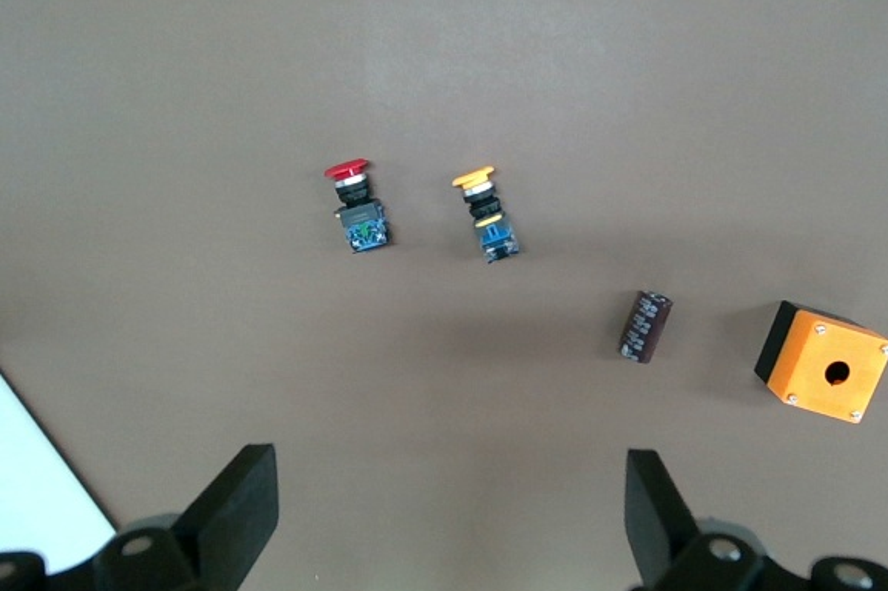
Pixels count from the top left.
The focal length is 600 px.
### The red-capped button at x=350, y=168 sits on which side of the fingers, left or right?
left

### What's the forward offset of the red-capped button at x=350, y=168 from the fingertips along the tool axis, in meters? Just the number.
0.359

